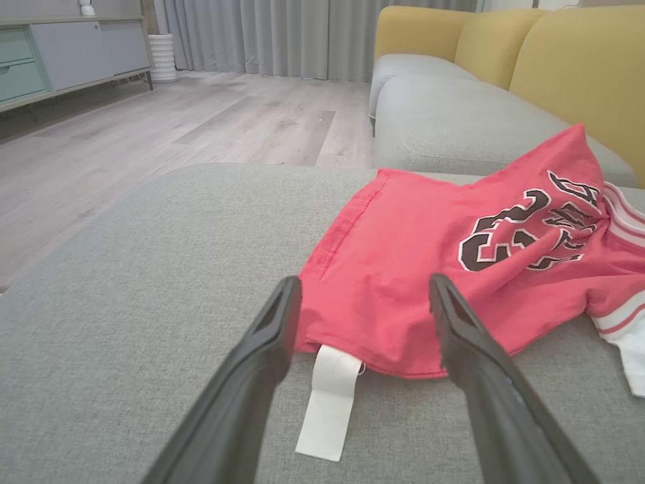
Operator: how long is the tag actually, not in the image
Robot: 5.8 centimeters
Operator: I'm about to grab the tag. How wide is it?
Robot: 2.6 centimeters
Operator: please estimate depth for the tag
Robot: 19.2 centimeters
